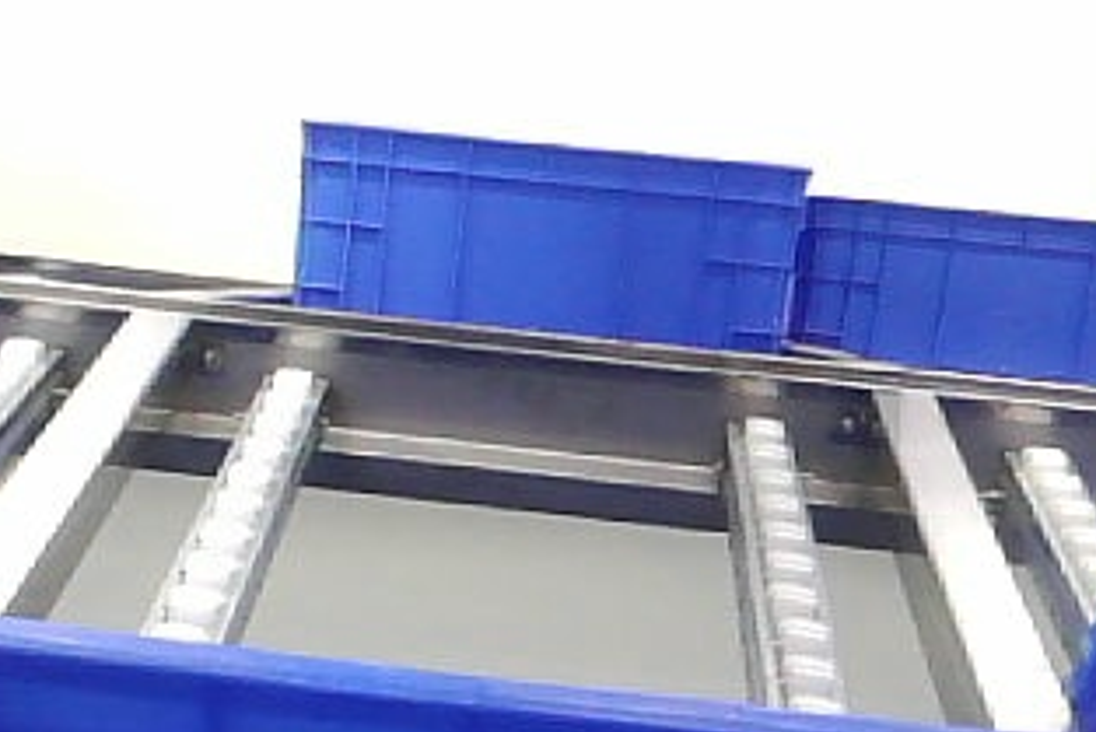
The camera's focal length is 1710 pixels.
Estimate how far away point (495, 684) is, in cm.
45.2
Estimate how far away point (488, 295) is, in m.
1.384
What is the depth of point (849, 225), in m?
1.615
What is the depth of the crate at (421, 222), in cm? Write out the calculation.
Physical span ≈ 39.0 cm
Edges: (301, 214), (789, 261)
Span in pixels = sqrt((789 - 301)^2 + (261 - 214)^2) = 490 px
Distance from the camera = focal length * physical span / span in pixels = 1710 * 39.0 / 490 = 136.1 cm
